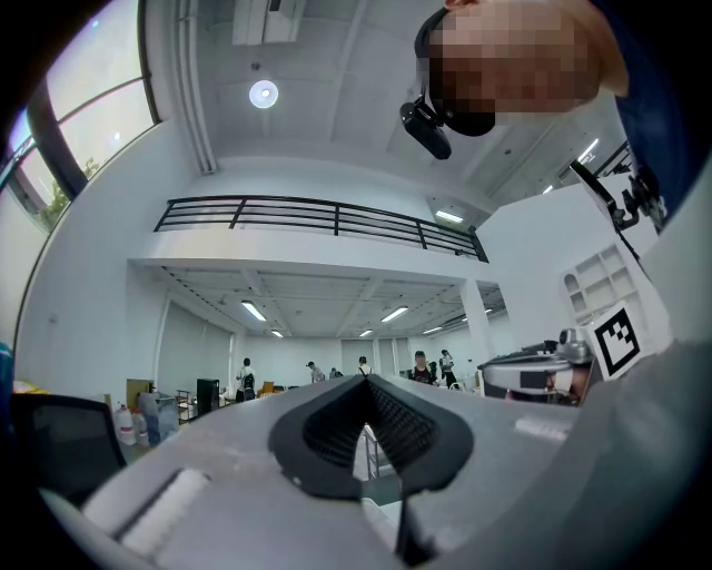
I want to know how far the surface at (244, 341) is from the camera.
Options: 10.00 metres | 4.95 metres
4.95 metres
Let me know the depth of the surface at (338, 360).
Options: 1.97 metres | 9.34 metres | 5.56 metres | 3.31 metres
5.56 metres
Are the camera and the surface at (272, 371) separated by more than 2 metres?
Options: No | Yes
Yes
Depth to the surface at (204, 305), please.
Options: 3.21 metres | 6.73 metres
3.21 metres
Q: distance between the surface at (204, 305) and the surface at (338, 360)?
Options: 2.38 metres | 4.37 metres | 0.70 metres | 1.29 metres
4.37 metres
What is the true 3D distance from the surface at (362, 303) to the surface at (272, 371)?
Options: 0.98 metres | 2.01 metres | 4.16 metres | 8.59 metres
4.16 metres
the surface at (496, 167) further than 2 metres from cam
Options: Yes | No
Yes
